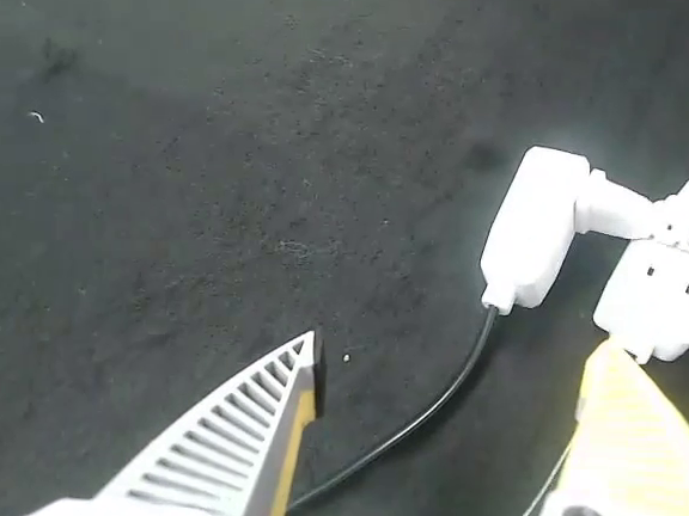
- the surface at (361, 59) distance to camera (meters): 0.27
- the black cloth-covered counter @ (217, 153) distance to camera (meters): 0.25
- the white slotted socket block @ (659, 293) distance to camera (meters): 0.17
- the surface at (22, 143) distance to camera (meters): 0.27
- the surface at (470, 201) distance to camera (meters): 0.22
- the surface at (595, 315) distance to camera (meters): 0.18
